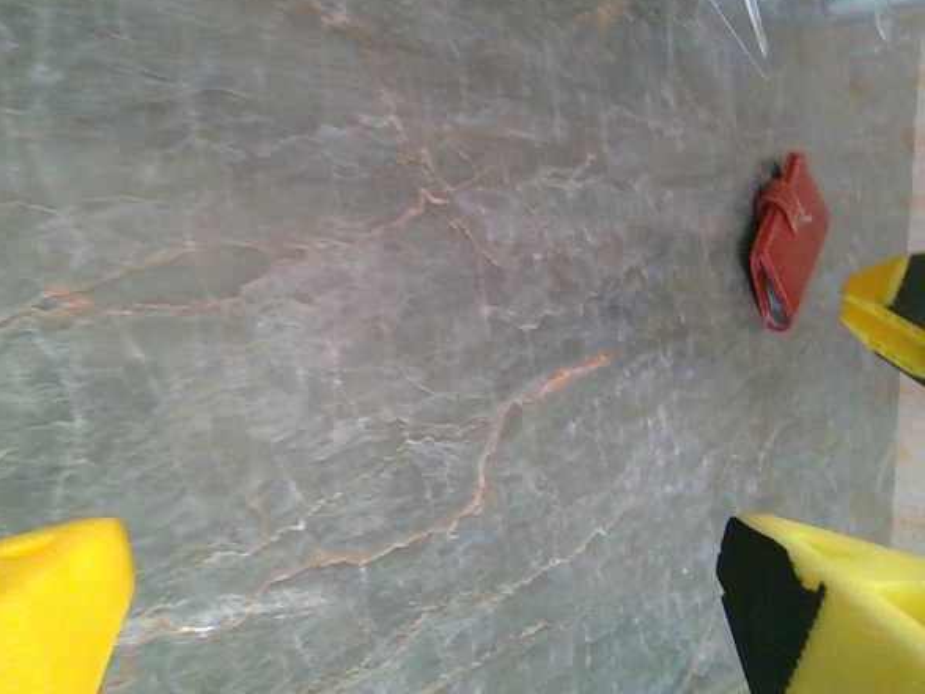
* **the dark red card holder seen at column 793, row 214 left or right of hand:** Right.
* **the dark red card holder camera range:** 16.1 inches.
